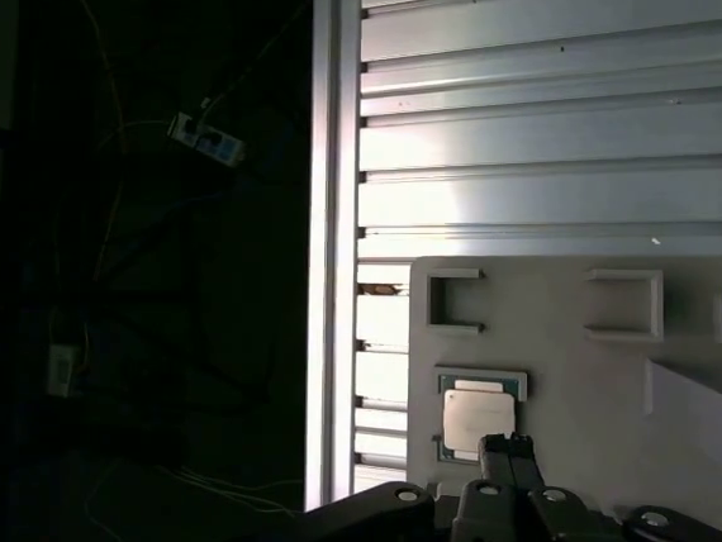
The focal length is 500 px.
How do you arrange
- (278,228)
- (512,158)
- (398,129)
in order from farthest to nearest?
(278,228)
(398,129)
(512,158)

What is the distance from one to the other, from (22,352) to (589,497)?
5.472 feet

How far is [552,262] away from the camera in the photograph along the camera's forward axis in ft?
1.038

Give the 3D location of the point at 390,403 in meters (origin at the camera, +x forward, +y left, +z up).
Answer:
(0.353, -0.021, -0.093)

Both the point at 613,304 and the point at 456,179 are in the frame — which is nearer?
the point at 613,304

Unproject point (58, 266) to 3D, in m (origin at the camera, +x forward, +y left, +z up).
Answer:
(1.446, 0.898, 0.013)

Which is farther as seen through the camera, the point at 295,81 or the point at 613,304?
the point at 295,81

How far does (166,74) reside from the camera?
1.344m

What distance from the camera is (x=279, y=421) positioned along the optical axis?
122.4 cm

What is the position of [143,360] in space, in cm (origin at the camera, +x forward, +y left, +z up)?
(134.7, 59.5, -24.5)

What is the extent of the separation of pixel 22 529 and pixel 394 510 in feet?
6.217

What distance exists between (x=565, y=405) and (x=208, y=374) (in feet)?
3.676

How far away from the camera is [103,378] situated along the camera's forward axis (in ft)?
4.557

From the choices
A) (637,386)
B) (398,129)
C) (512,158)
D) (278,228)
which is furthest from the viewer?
(278,228)

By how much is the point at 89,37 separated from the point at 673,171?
1615 millimetres

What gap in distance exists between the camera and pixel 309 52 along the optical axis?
1232 mm

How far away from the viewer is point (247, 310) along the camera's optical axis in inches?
49.36

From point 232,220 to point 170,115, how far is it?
0.355 meters

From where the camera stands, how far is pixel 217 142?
4.247 feet

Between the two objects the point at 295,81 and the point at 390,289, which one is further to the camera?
the point at 295,81

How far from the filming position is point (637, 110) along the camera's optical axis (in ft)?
1.014

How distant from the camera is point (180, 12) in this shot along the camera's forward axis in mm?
1331

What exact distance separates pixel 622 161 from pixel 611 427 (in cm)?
16.1
